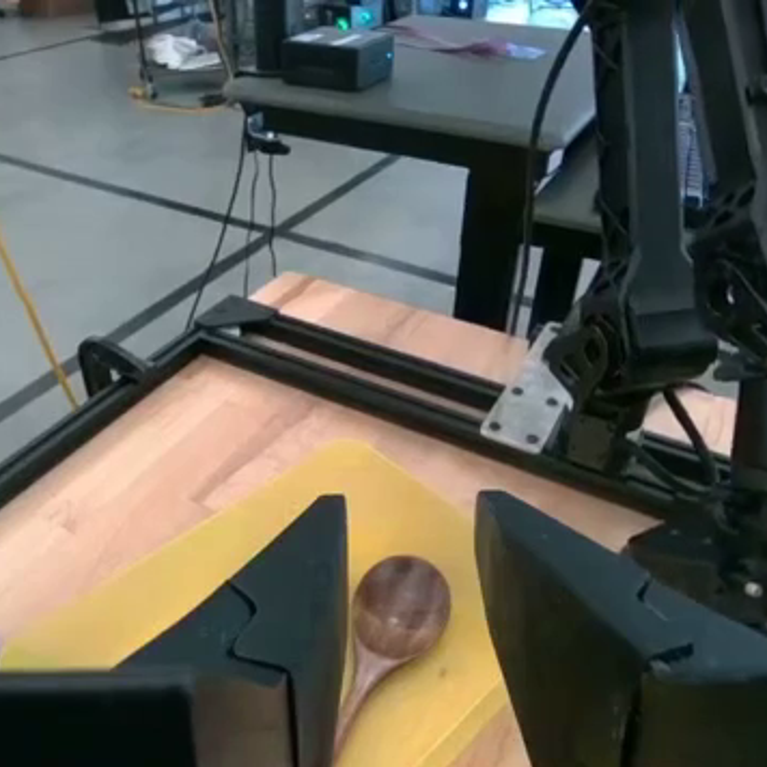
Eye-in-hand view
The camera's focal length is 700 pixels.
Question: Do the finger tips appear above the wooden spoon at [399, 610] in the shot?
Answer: yes

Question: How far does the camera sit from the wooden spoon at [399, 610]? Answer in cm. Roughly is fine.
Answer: 42cm

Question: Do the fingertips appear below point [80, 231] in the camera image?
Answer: yes

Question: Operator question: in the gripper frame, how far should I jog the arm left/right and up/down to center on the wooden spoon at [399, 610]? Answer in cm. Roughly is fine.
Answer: 2cm right; 21cm down

